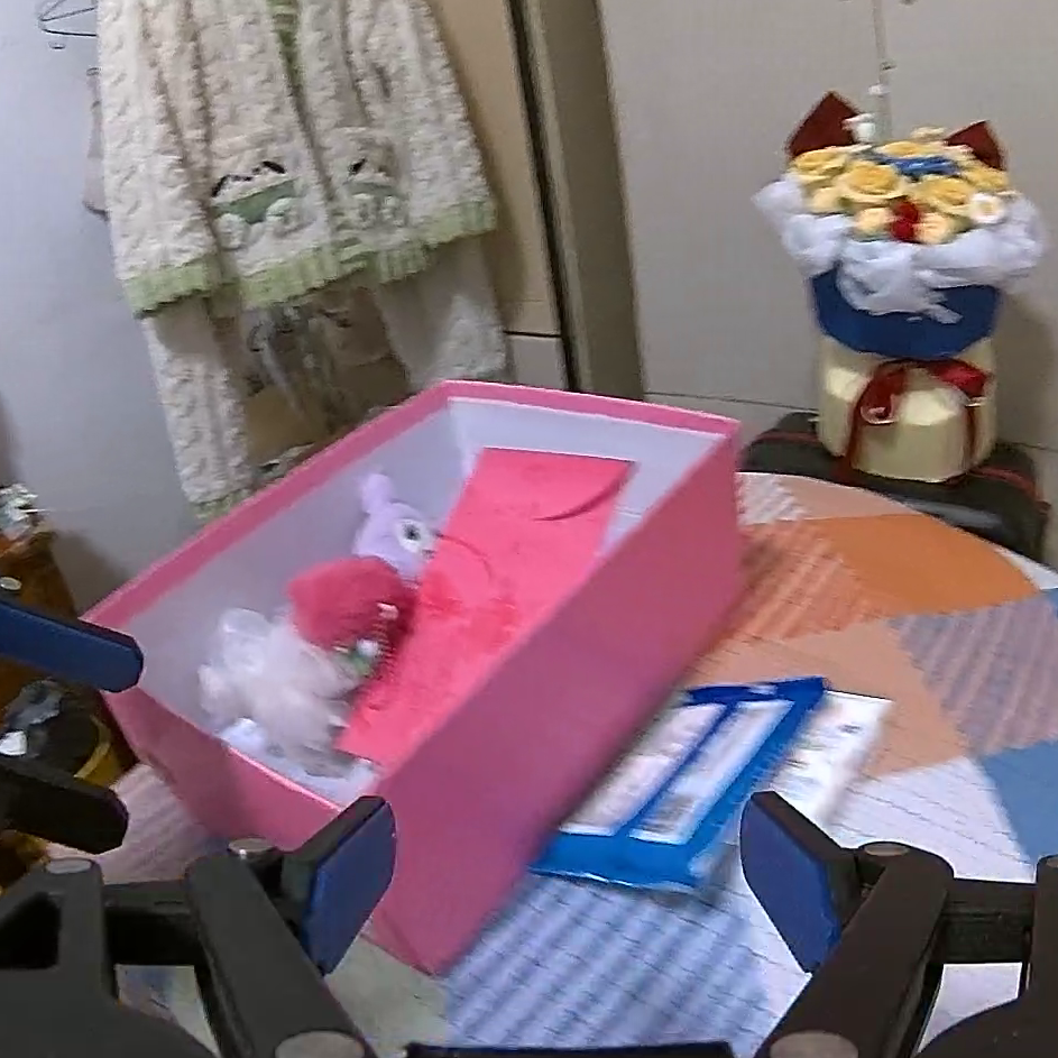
Which side of the pink pompom is the pink envelope not on, right or left?

Left

If the camera image is displayed rotated a half-turn, which side, right or left, would the flower bouquet be on relative to the pink envelope?

Left

Which side of the purple plush is the flower bouquet on, right or left?

Right

